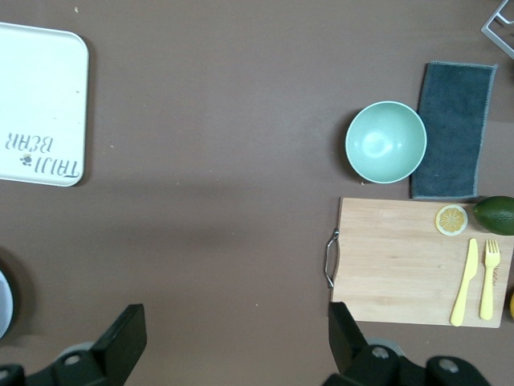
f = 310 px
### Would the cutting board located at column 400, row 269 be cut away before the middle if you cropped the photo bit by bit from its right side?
Yes.

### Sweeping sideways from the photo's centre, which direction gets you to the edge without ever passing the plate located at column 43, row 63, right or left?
Right.

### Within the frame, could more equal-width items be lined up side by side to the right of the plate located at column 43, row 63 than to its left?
Yes.

